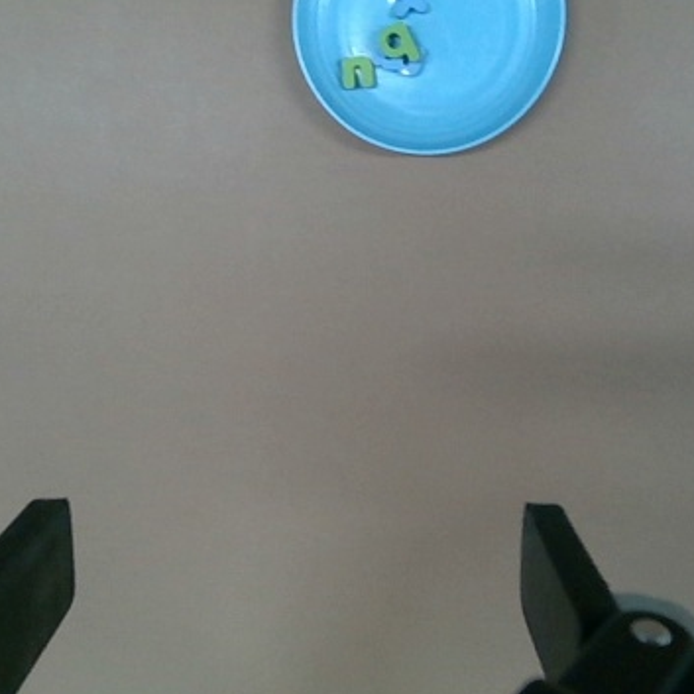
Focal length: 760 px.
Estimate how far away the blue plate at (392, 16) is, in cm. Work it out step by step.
Actual size ≈ 20.0 cm
Endpoints: (293, 16), (565, 16)
Size in the image = 565 - 293 = 272 px
Distance from the camera = focal length * actual size / size in the image = 760 * 20.0 / 272 = 55.9 cm
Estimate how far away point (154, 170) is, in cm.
60.8
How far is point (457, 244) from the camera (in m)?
0.60
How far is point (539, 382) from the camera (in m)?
0.61
